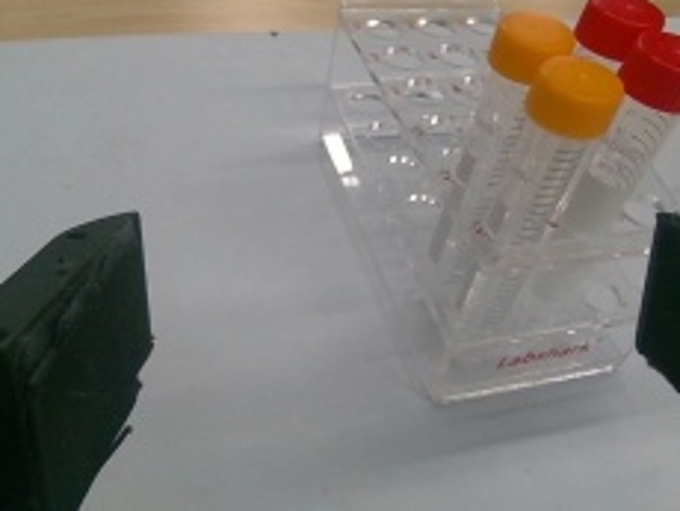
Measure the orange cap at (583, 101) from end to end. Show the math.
True size ≈ 2.1 cm
Opposite edges: (535, 77), (614, 117)
Size in pixels = √((614 − 535)² + (117 − 77)²) = 89 px
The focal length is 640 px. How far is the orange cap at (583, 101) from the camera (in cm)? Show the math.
Depth = focal length × true size / size in pixels = 640 × 2.1 / 89 = 15.1 cm
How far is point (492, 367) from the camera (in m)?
0.218
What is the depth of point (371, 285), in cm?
26.0
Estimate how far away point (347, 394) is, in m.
0.223
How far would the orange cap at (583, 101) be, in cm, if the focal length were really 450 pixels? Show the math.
Depth = focal length × true size / size in pixels = 450 × 2.1 / 89 = 10.6 cm
